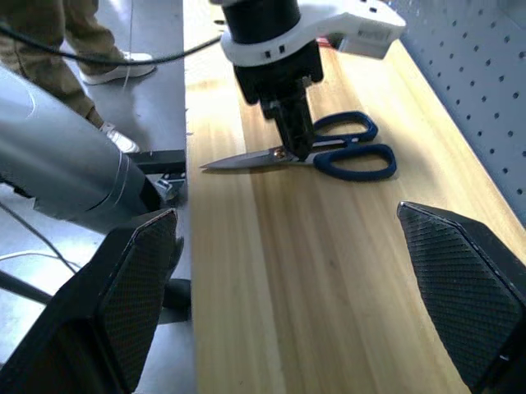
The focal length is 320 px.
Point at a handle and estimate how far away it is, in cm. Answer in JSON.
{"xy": [324, 162], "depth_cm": 30.0}
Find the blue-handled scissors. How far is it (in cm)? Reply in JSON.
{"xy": [274, 156], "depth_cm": 29.7}
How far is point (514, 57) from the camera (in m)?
0.289
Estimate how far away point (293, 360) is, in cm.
21.0
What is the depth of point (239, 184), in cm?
28.8
